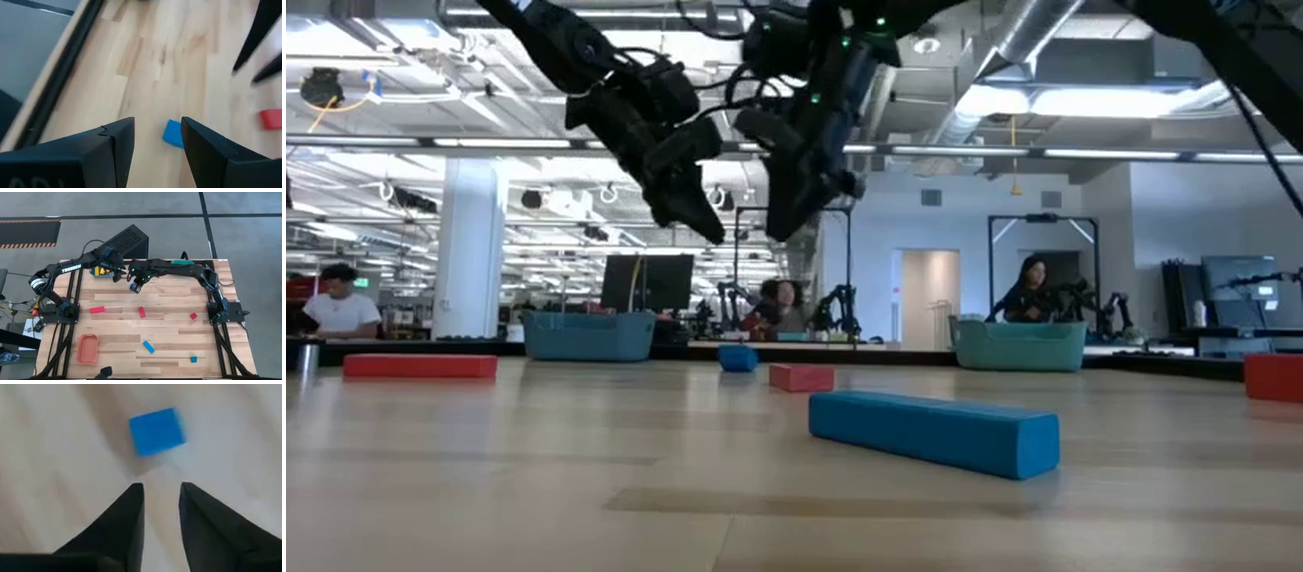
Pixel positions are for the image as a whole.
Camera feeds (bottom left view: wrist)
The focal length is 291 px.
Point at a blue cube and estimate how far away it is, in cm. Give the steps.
Position in the image: (156, 431)
Endpoints: (133, 439), (181, 423)
Size in pixels = sqrt((181 - 133)^2 + (439 - 423)^2) = 51 px
Real size ≈ 4.2 cm
Depth = focal length * real size / size in pixels = 291 * 4.2 / 51 = 24.0 cm
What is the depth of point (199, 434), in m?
0.241
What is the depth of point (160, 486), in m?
0.239
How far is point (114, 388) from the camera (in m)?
0.247
